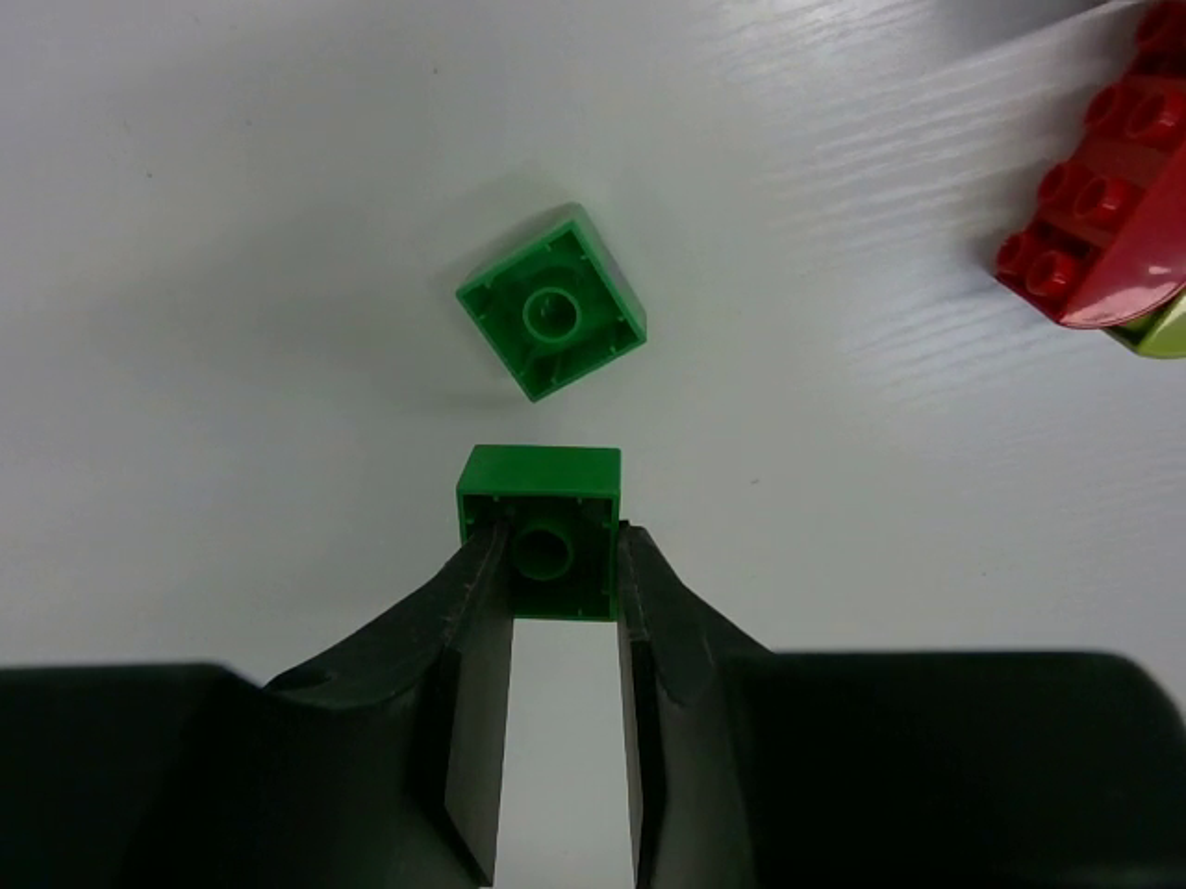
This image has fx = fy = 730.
Input: After swapping the positions of the green brick at (558, 310) and the small green lego at (1155, 334) in an editor, which side of the small green lego at (1155, 334) is the green brick at (558, 310) on, left or right?
Output: right
Input: Numbering the items starting from the image's left edge, which gets number 1, the small green lego at (1155, 334) or the green brick at (558, 310)?
Output: the green brick
